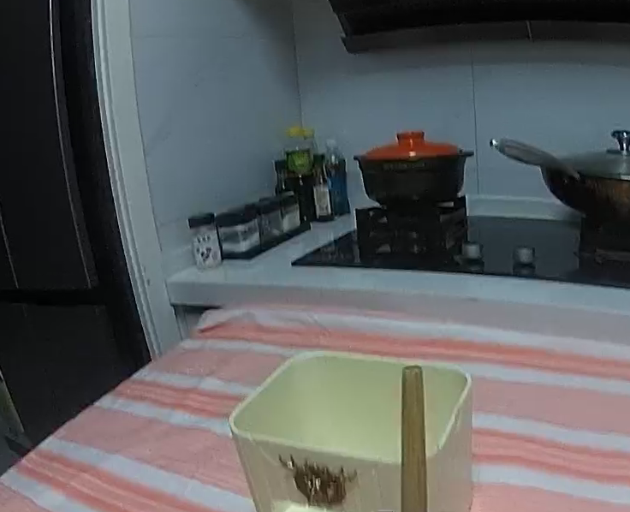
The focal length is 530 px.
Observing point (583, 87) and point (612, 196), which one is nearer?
point (612, 196)

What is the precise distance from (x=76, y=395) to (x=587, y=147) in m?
1.42

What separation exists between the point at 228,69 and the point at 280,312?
645 millimetres

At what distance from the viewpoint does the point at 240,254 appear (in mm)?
1095

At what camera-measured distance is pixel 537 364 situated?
1.977 feet

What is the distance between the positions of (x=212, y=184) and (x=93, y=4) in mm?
486

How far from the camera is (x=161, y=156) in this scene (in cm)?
102.3

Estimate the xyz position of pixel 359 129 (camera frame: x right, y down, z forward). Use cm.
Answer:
(10.8, -33.8, 137.2)

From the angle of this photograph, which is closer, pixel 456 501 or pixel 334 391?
pixel 456 501

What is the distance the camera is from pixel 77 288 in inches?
44.74

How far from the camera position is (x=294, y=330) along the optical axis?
0.81 metres

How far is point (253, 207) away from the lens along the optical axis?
3.698 feet

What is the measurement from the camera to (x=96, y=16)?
865 mm

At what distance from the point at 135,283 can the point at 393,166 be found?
539 mm

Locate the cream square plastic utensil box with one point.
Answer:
[352, 455]

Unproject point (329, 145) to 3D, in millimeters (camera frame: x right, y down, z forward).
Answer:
(29, -291, 1359)

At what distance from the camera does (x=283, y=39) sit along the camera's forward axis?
1.34 metres

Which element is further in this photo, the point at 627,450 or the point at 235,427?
the point at 627,450
